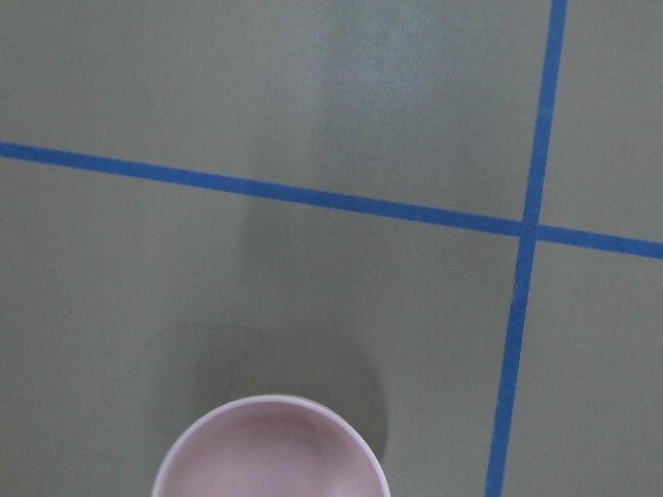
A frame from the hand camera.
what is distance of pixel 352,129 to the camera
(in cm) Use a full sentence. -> The depth of pixel 352,129 is 30.5 centimetres.
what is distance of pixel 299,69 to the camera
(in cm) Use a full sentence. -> The depth of pixel 299,69 is 30.9 centimetres.
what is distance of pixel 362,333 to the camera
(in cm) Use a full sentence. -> The depth of pixel 362,333 is 29.7 centimetres.
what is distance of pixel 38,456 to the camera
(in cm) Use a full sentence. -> The depth of pixel 38,456 is 29.7 centimetres.
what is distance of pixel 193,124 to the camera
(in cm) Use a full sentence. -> The depth of pixel 193,124 is 30.8 centimetres.
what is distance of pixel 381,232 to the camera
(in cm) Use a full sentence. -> The depth of pixel 381,232 is 30.1 centimetres.
